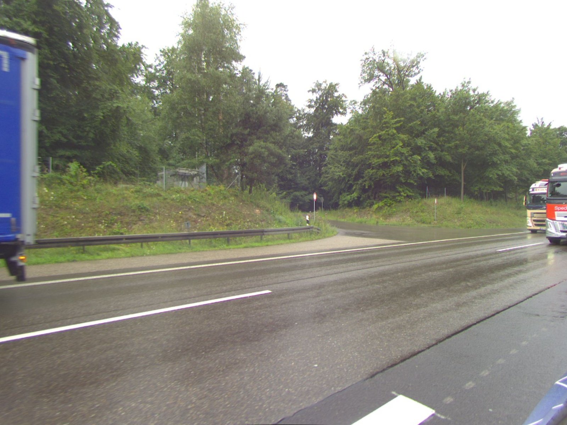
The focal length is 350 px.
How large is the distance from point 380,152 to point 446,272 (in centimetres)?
3090

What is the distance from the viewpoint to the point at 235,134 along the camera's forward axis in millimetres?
21857

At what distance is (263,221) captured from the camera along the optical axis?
64.8 ft

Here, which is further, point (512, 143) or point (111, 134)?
point (512, 143)

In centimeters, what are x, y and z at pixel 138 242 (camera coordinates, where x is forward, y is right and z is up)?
(1397, -577, -114)

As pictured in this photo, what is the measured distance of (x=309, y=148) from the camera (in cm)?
6789

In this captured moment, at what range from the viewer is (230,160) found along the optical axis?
21.1m

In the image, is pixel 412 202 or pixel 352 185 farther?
pixel 352 185

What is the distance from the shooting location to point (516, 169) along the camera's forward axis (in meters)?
40.9

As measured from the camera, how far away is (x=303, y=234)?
65.6 ft

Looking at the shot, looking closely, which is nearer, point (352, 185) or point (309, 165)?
point (352, 185)

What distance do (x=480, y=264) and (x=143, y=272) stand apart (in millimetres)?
8926

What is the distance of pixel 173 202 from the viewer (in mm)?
17114

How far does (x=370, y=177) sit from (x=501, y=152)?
16.3 m

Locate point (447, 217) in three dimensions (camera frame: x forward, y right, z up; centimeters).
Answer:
(3408, 1594, -46)

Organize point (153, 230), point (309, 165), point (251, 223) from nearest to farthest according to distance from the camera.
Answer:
point (153, 230) < point (251, 223) < point (309, 165)

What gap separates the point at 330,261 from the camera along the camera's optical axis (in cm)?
1038

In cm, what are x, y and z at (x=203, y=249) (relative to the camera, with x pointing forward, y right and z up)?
(1462, -330, -149)

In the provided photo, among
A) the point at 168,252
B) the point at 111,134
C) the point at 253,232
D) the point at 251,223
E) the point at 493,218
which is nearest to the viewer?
the point at 168,252

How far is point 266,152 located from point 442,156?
101 ft

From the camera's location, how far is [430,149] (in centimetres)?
3951

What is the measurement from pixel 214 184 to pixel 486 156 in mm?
33841

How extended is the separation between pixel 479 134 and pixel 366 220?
1844 cm
